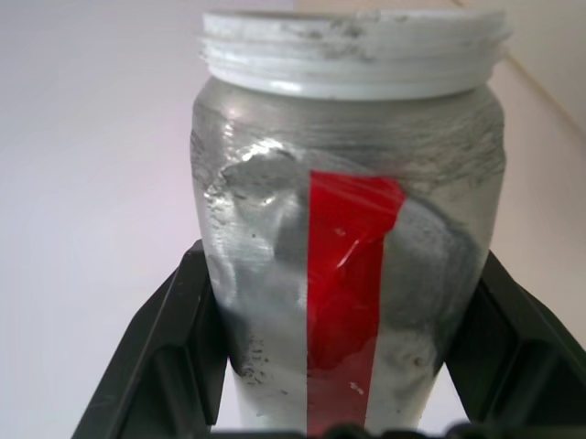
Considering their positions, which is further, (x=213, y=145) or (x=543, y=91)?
(x=543, y=91)

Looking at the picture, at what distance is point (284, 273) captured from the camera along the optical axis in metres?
0.058

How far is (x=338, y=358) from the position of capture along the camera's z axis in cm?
6.4

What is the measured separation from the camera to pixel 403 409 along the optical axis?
7.5cm

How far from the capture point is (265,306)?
0.061 metres

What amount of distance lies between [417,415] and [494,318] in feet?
0.110

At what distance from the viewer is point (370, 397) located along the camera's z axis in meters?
0.070

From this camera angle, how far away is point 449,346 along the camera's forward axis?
0.236 feet

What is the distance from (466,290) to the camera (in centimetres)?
6.3

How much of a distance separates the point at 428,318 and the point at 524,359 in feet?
0.056

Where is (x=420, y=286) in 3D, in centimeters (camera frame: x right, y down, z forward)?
(2.0, 1.1, 5.8)

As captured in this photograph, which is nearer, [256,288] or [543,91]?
[256,288]

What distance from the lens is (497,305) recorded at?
64 millimetres

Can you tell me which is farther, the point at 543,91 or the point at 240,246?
the point at 543,91

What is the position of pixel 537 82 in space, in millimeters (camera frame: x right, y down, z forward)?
(135, -77, 199)

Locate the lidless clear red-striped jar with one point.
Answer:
[349, 248]

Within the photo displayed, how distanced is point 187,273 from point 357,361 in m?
0.037
